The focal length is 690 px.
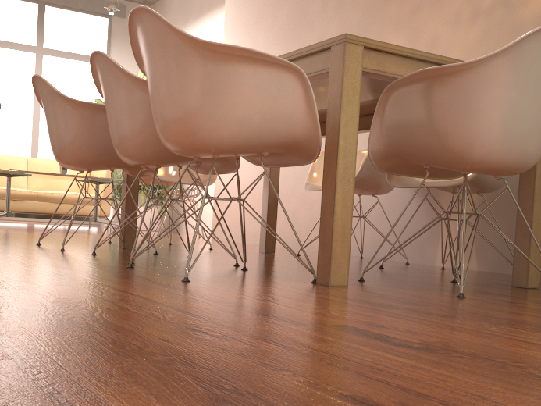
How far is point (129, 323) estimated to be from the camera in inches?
47.0

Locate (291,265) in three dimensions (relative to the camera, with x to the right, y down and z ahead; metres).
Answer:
(0.10, 0.30, 3.24)

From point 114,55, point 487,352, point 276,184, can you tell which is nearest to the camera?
point 487,352

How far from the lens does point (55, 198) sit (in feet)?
26.5

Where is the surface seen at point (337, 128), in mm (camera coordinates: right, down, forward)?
(215, -238, 2241)

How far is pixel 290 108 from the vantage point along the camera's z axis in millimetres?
2252

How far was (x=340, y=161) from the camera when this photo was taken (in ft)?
7.33

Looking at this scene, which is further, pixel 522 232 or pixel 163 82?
pixel 522 232

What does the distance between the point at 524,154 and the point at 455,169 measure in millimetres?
223

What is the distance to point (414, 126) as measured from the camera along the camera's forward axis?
2378 mm

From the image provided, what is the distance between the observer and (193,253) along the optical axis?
3845 mm

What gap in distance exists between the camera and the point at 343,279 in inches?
88.4

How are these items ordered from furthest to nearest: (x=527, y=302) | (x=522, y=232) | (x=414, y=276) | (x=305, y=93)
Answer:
1. (x=414, y=276)
2. (x=522, y=232)
3. (x=305, y=93)
4. (x=527, y=302)

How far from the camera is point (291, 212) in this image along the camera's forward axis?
560cm

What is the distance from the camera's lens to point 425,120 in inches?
91.8

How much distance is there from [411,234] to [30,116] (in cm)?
698

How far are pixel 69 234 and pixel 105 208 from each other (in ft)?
8.93

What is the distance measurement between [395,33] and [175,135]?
9.25 ft

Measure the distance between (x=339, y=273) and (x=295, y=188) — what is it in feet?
11.0

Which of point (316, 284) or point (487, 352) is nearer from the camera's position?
point (487, 352)

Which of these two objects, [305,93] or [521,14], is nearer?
[305,93]

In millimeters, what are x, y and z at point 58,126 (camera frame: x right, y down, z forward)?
(-1044, -378, 3393)

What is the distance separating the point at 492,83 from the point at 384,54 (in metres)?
0.36
